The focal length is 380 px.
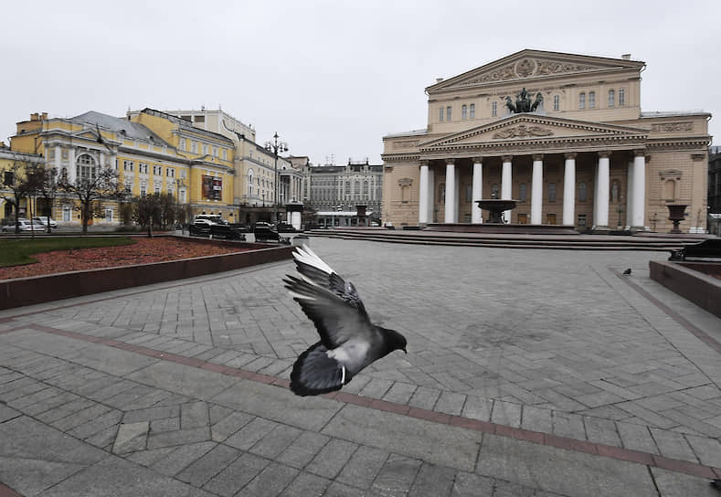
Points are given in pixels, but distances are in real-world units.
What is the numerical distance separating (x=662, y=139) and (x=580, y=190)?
9739 mm

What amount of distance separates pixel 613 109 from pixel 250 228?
4709cm

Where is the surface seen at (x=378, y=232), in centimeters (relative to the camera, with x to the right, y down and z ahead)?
(157, -138, 3269)

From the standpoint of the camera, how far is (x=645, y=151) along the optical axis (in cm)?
4350

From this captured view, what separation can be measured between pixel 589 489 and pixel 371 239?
2765 centimetres

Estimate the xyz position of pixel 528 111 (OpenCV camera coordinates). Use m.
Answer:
(20.20, -16.42, 45.59)

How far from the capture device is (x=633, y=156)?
143ft

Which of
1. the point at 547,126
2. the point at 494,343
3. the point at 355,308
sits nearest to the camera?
the point at 355,308

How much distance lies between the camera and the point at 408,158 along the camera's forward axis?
56.3 metres

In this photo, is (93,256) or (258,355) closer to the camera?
(258,355)

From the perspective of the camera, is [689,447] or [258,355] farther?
[258,355]

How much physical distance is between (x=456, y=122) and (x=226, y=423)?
5826 centimetres

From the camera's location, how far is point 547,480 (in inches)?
95.2

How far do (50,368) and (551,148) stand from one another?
48.9m

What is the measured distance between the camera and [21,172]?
45.0m

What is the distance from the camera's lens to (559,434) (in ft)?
9.74

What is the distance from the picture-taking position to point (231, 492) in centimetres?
228

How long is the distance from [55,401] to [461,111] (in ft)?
193

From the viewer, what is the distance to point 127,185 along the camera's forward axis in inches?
1978

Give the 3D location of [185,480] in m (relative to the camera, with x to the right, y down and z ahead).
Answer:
(-1.10, 1.46, 2.40)

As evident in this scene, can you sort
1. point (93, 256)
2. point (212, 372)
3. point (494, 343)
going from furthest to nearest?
point (93, 256) > point (494, 343) > point (212, 372)

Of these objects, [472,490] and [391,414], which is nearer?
[472,490]

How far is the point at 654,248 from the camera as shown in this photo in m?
21.9
